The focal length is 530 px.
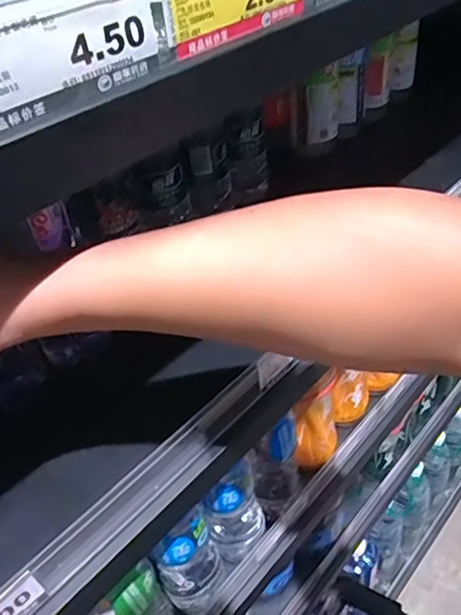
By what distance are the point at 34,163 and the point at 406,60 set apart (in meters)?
0.608

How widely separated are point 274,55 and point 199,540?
54.7 cm

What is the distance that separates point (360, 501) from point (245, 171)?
0.620 m

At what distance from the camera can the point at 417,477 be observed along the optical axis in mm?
1050

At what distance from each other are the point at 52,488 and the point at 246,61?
473mm

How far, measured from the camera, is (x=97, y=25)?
20.6 centimetres

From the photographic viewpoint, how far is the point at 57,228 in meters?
0.401

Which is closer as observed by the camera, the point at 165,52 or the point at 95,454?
the point at 165,52

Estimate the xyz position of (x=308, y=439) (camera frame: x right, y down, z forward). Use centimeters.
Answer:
(9.5, 16.0, 64.4)

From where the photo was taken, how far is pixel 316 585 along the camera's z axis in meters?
0.856

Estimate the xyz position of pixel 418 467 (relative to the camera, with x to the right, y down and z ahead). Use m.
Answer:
(0.372, 0.316, 1.037)

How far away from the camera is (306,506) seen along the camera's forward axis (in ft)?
2.120

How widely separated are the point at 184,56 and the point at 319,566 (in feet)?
2.788

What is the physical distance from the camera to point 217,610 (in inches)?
22.54

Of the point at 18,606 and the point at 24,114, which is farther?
the point at 18,606

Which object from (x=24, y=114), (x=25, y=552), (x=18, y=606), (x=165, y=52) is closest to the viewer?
(x=24, y=114)

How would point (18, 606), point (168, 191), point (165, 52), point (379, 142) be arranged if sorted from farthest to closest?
point (379, 142), point (168, 191), point (18, 606), point (165, 52)

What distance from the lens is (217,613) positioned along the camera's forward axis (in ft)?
1.879

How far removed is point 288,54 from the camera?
637 millimetres

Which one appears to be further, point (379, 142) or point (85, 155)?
point (379, 142)

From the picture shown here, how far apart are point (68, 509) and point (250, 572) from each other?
0.296 meters

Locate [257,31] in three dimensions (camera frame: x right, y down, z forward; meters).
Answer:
(0.014, -0.142, 0.267)

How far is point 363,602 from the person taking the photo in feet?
2.151
